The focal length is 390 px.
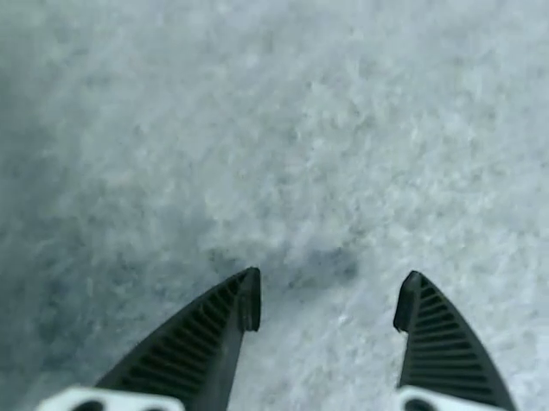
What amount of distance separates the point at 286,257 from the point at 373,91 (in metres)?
0.074

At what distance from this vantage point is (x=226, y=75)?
0.480ft

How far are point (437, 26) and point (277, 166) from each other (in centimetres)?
9.1

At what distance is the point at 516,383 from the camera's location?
14.4cm

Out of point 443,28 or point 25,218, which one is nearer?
point 25,218

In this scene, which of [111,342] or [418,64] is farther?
[418,64]

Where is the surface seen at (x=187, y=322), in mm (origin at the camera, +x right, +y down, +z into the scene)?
(-22, 29, 97)

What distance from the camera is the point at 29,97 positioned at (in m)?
0.137

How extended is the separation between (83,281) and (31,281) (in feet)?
0.053

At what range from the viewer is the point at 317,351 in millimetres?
137

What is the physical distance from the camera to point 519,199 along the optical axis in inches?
6.10

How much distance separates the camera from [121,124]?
13.9 cm

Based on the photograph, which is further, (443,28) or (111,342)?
(443,28)

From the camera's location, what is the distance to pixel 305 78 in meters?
0.150

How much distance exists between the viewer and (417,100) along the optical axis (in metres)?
0.154

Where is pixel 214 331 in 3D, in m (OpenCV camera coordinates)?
(-0.015, 0.031, 0.097)

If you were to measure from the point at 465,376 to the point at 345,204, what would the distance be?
7.6 cm

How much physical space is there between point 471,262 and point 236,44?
4.83 inches

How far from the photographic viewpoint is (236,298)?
0.107 meters

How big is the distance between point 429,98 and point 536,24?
65mm

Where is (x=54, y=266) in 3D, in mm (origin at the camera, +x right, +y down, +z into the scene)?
(-73, 20, 131)
